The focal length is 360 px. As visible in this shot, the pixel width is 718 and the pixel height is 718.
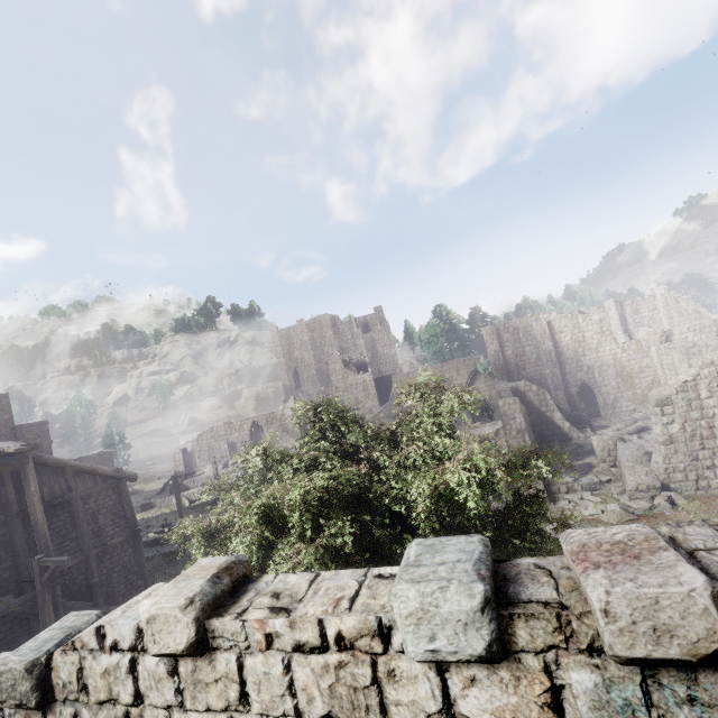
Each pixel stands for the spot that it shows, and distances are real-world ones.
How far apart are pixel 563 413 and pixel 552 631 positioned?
38858 mm

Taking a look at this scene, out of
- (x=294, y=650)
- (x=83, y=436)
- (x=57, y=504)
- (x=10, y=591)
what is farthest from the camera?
(x=83, y=436)

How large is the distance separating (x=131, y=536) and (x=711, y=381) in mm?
30618

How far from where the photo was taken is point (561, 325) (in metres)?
37.3

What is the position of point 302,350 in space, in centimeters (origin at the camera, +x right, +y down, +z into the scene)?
(-995, -148, 6306)

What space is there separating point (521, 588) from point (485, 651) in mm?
454

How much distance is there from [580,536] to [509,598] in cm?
69

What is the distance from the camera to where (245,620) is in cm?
281

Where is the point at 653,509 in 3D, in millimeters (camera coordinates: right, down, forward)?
(14048, 7198, 17125)

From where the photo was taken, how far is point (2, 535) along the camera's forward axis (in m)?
14.8

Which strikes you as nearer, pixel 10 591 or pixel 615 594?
pixel 615 594

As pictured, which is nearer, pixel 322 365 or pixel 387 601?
pixel 387 601

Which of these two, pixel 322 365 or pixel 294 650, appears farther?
pixel 322 365

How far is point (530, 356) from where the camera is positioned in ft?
126

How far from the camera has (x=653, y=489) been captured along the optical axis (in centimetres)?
1772

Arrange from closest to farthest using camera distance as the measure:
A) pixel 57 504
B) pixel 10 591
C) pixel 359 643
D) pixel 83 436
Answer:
pixel 359 643 → pixel 10 591 → pixel 57 504 → pixel 83 436

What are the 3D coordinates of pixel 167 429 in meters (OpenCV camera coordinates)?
(-41.49, 15.21, 77.88)

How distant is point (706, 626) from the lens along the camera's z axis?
1.82 meters

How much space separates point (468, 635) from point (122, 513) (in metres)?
22.7

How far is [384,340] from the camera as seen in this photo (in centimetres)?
6266

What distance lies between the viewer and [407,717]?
7.86 feet

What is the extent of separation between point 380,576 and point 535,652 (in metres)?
1.19

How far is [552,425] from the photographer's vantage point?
28766 millimetres
